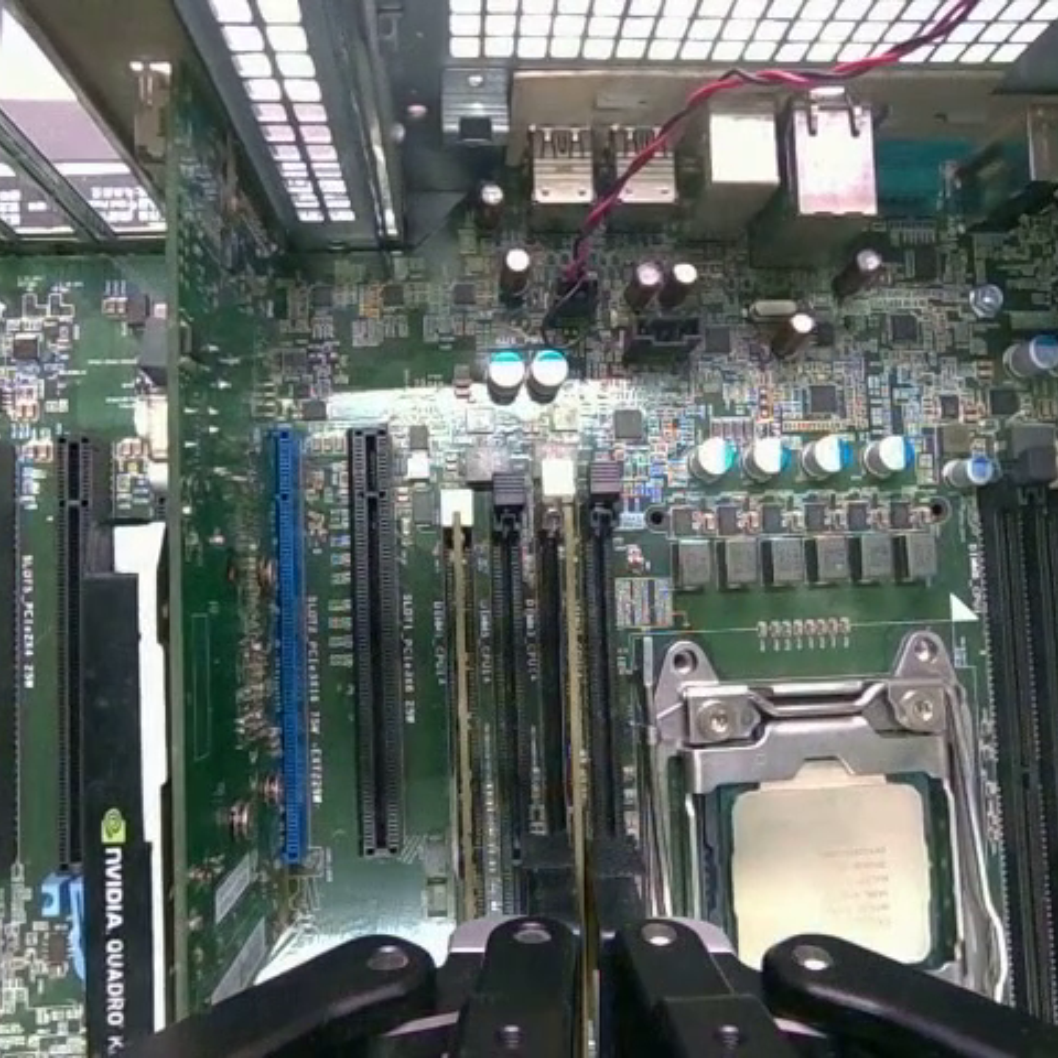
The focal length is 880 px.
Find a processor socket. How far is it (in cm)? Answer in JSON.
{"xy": [823, 827], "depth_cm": 18.7}
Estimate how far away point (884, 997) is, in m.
0.100
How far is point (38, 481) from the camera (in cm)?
18.8
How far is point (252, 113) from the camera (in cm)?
14.1
